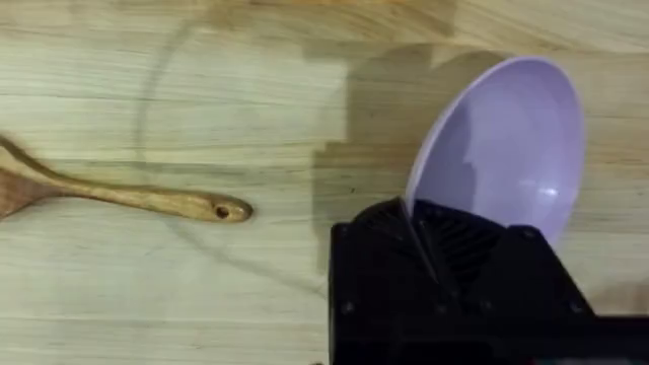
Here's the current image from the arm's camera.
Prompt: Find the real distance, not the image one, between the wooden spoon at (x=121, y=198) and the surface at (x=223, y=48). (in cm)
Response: 13.4 cm

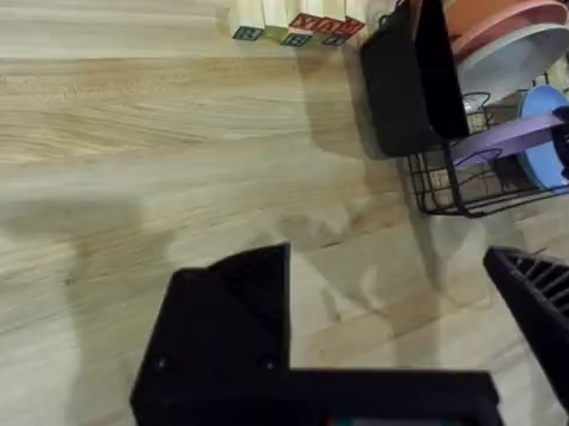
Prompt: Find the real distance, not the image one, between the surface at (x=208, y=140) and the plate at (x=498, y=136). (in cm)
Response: 33.2 cm

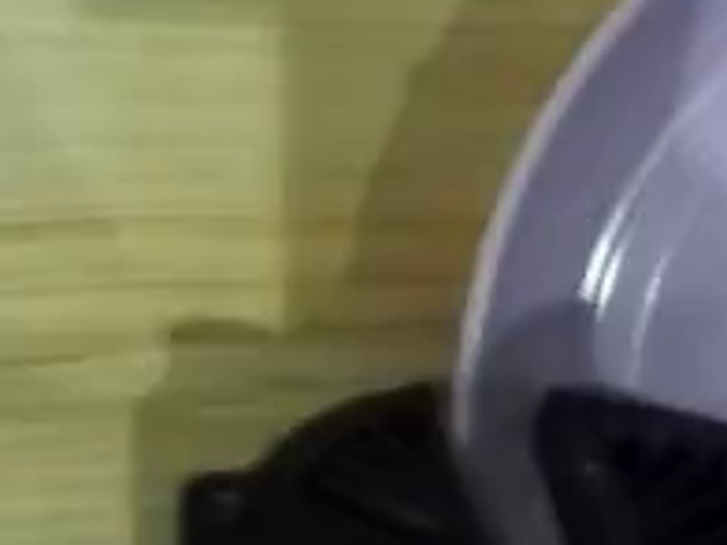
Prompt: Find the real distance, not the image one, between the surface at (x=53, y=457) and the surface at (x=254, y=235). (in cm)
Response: 4.7 cm

